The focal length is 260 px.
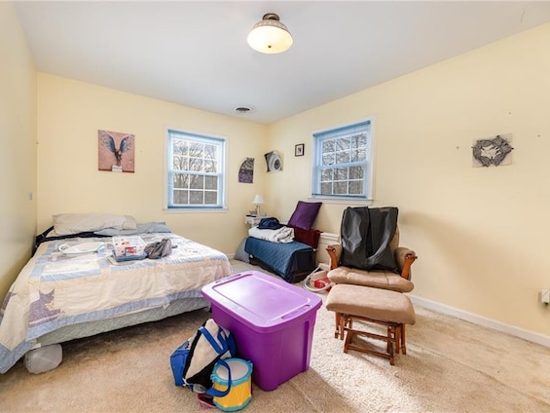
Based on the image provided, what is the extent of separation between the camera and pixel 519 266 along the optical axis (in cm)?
221

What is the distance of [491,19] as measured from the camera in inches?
80.1

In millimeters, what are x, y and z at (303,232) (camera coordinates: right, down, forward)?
(409, 380, 3774)

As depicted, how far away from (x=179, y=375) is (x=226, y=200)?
3.17 meters

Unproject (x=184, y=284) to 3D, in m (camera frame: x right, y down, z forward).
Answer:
(-0.75, 0.64, 2.07)

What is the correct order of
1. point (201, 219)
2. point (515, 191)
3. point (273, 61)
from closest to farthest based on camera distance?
1. point (515, 191)
2. point (273, 61)
3. point (201, 219)

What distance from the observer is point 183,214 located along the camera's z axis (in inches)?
157

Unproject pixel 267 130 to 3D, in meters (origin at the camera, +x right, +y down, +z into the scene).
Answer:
(-0.16, -1.47, 4.92)

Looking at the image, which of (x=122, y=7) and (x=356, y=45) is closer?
(x=122, y=7)

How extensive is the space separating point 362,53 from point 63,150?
3578mm

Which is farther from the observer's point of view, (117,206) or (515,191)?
(117,206)

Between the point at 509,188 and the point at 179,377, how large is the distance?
9.58 feet

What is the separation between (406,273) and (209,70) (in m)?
2.86

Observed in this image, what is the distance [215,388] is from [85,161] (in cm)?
321

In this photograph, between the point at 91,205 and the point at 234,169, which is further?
the point at 234,169

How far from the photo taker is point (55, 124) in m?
3.00

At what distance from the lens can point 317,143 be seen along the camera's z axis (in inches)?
158

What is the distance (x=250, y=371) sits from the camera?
141 centimetres

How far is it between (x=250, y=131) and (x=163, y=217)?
217 centimetres

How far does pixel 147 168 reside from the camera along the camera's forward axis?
365 cm

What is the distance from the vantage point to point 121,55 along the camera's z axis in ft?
8.29

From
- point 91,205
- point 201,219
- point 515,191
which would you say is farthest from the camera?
point 201,219

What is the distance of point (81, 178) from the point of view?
3.18m
